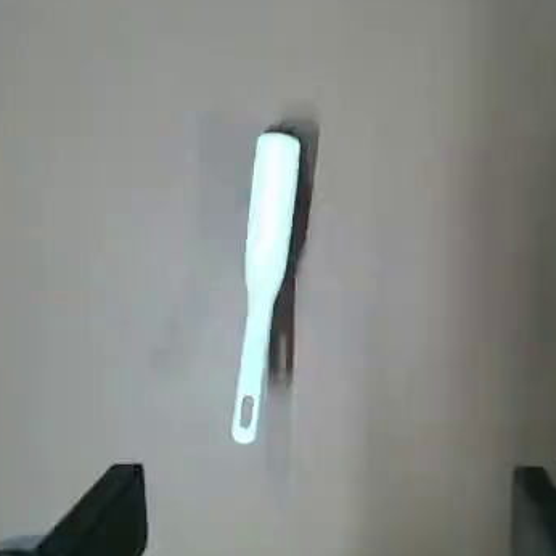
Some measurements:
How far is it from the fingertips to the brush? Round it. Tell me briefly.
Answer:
The gap between the jaw tips and the brush is about 43 cm.
